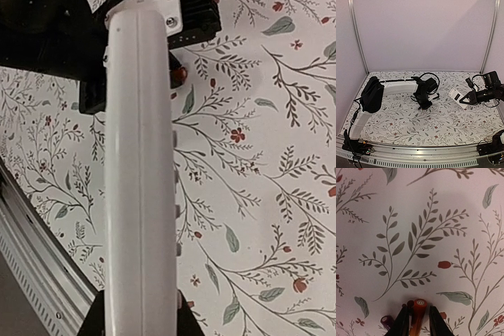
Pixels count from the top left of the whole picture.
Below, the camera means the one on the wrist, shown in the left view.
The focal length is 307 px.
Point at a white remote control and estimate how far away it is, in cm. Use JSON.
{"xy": [136, 157], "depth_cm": 6.9}
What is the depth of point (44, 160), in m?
0.479
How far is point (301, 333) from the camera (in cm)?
19.1
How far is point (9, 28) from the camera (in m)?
0.196
